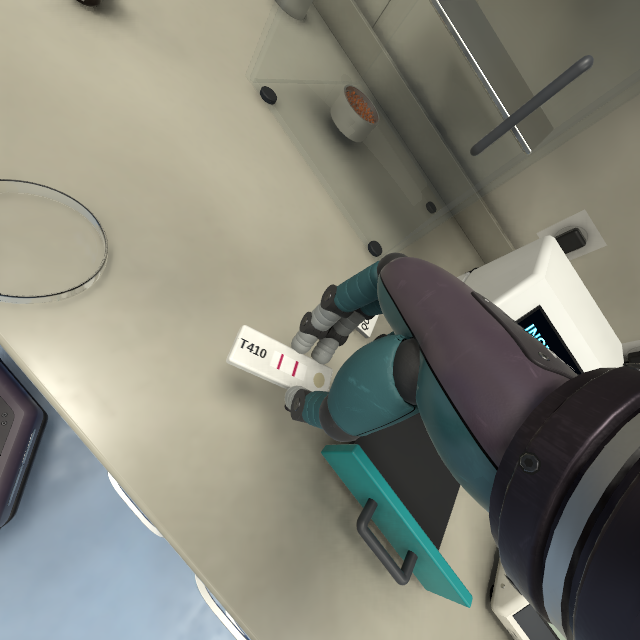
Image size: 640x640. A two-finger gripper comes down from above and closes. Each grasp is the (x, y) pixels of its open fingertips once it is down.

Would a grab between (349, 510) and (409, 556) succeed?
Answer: No

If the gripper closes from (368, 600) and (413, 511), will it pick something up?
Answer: Yes

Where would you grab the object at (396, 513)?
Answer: [[357, 580], [399, 495]]

